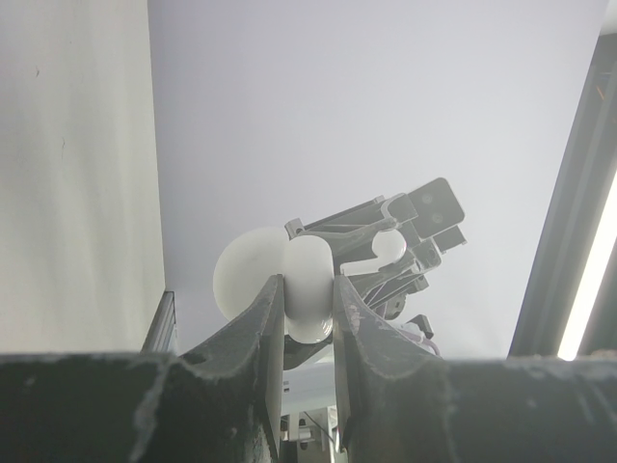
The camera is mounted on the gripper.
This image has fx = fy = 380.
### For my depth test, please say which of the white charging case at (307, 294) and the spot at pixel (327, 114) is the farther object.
The spot at pixel (327, 114).

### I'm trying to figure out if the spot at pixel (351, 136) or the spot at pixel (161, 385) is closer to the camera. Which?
The spot at pixel (161, 385).

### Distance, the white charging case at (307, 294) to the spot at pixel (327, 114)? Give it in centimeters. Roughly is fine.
67 centimetres.

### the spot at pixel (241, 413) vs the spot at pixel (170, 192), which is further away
The spot at pixel (170, 192).

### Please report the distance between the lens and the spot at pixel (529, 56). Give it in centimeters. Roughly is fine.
80 centimetres.

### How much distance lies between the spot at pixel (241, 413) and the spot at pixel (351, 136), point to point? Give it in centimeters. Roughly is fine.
77 centimetres.

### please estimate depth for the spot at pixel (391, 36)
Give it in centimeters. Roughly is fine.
73 centimetres.

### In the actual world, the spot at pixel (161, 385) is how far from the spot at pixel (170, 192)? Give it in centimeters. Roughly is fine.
77 centimetres.

